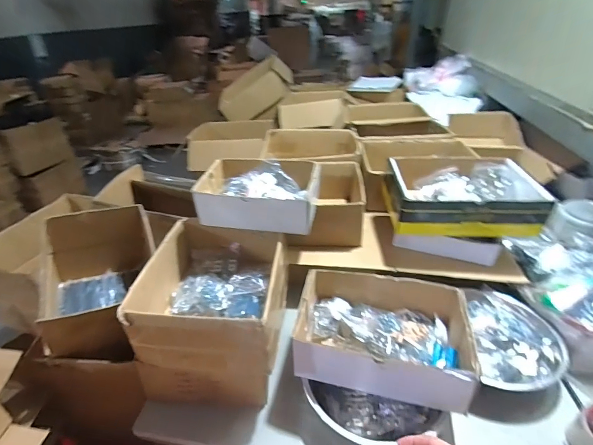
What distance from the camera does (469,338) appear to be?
594 millimetres

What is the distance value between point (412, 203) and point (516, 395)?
0.401 meters

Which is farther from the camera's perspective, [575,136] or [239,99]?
[239,99]

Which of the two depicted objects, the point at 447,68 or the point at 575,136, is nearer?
the point at 575,136

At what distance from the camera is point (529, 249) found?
926mm

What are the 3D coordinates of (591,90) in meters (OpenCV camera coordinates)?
(0.779, -0.352, 1.012)

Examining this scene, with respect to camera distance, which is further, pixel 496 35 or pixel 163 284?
pixel 496 35

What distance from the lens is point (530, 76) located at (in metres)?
1.903

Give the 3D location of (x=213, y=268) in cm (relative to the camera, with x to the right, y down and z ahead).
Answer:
(-19.7, 10.7, 78.4)

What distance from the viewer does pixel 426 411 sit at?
60.5 centimetres

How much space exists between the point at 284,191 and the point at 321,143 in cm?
53.2

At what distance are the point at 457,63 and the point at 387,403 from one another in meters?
1.919

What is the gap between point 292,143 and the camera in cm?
124.9

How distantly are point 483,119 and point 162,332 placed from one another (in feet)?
4.707

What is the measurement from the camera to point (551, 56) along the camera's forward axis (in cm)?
176.6

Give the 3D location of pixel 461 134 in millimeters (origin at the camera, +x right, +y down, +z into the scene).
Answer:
(665, -363, 1497)

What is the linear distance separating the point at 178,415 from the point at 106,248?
19.96 inches

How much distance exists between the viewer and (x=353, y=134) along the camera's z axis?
3.994ft

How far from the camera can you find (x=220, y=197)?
0.726 metres

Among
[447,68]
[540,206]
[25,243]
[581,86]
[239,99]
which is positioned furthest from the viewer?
[239,99]

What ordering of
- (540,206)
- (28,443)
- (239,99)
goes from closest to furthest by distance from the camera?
1. (28,443)
2. (540,206)
3. (239,99)

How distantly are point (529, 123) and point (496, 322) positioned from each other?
876 millimetres

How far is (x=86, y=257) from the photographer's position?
904 mm
